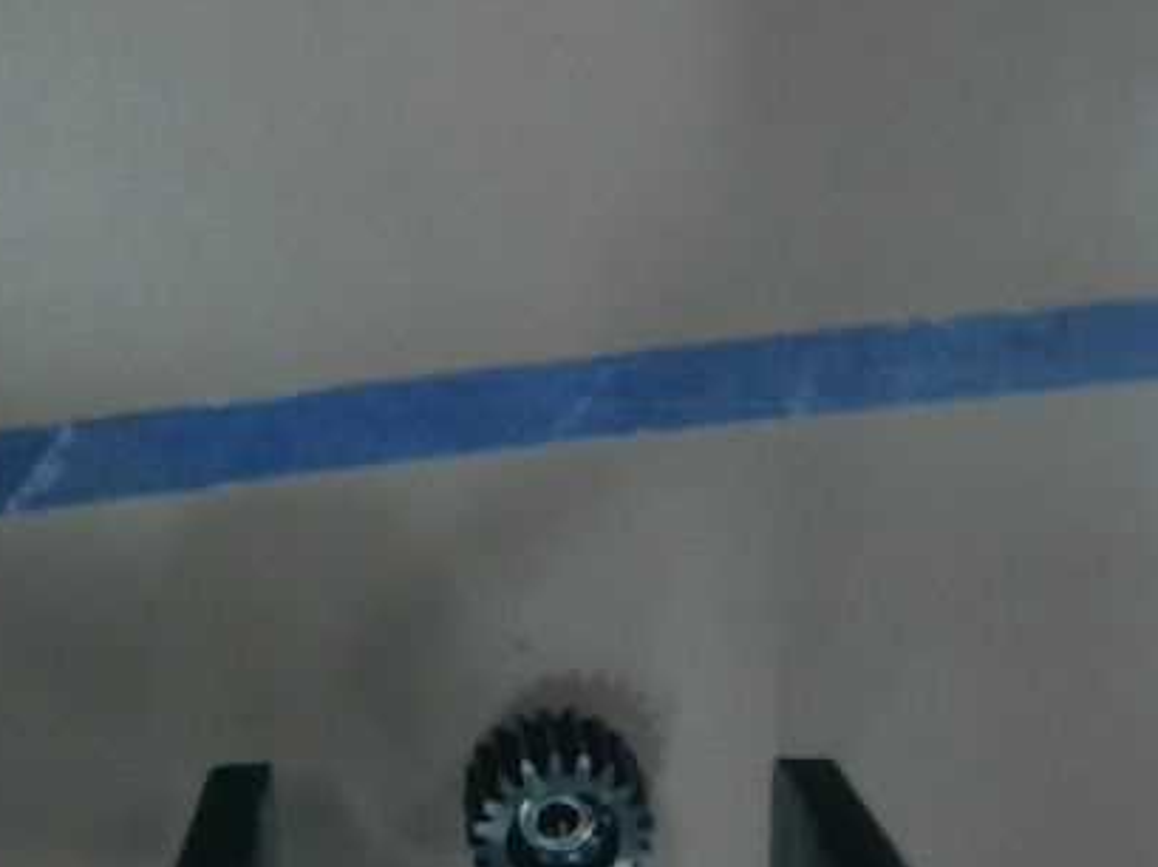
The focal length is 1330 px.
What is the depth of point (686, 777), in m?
0.169
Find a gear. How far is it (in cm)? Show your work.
Pixel: (559, 811)
Edge pixels: (468, 838), (642, 788)
Size in pixels = √((642 − 468)² + (838 − 788)²) = 181 px
Physical size ≈ 2.3 cm
Distance from the camera = focal length × physical size ÷ size in pixels = 1330 × 2.3 ÷ 181 = 16.9 cm
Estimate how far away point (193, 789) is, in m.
0.168
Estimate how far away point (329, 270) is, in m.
0.148
